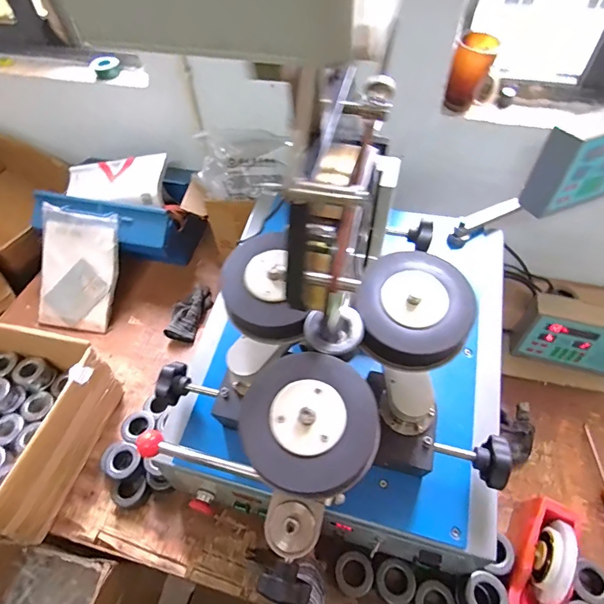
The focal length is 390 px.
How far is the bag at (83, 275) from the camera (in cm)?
94.9
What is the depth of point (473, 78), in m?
0.72
